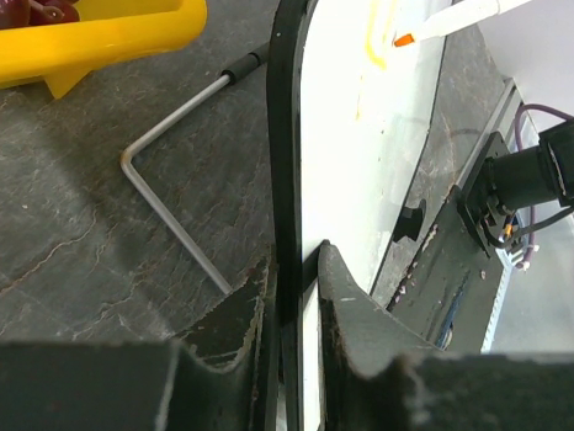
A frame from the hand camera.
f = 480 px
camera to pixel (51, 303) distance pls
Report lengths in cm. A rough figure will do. 19cm, roughly.
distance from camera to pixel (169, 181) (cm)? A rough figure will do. It's roughly 24cm from the lens.
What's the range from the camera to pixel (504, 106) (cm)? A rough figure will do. It's about 69cm away.
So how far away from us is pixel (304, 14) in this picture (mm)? It's about 87mm away.
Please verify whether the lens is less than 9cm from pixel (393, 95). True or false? false
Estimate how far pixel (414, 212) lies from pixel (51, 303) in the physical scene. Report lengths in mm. I'd say 254mm.
